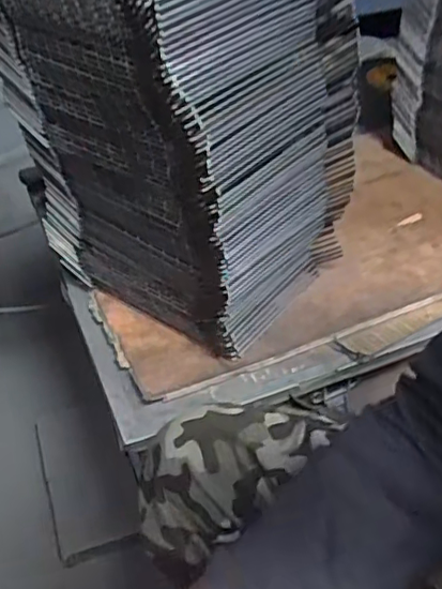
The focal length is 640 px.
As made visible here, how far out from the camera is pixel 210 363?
2.368 ft

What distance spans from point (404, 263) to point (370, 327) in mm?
123

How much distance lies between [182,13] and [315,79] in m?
0.193

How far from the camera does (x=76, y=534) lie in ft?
3.398

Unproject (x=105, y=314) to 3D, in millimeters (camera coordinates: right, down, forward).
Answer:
(-144, 25, 790)

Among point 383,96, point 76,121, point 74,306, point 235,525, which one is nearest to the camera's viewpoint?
point 235,525

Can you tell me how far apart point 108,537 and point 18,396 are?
0.351 meters

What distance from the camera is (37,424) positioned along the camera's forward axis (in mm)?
1210

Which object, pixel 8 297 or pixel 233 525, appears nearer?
pixel 233 525

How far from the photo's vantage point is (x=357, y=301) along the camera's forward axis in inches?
31.46

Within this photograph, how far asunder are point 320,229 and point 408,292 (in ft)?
0.448

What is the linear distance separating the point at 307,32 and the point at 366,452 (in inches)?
15.56

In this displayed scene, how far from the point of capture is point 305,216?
2.411 feet

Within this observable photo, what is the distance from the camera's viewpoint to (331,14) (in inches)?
24.54

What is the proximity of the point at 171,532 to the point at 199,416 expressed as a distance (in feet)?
0.368

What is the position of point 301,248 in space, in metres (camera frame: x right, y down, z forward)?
(0.094, -0.053, 0.769)

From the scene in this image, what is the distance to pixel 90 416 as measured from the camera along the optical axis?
1.236 metres

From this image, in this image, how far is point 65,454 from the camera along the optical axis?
119.4 centimetres

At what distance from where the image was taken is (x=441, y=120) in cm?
95.4

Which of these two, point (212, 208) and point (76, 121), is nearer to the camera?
point (212, 208)

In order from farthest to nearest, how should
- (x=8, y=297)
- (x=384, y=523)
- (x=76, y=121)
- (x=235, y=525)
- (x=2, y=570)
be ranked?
(x=8, y=297) → (x=2, y=570) → (x=76, y=121) → (x=235, y=525) → (x=384, y=523)

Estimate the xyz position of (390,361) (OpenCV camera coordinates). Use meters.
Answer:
(0.195, 0.078, 0.755)

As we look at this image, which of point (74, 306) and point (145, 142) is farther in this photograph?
point (74, 306)
